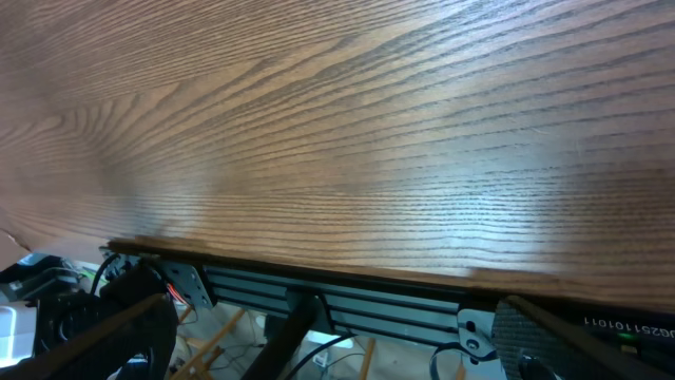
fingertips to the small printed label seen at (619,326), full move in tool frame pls 0.167 meters to the right; 0.086 meters down; 0.077 meters forward
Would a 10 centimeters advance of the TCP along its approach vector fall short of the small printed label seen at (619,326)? No
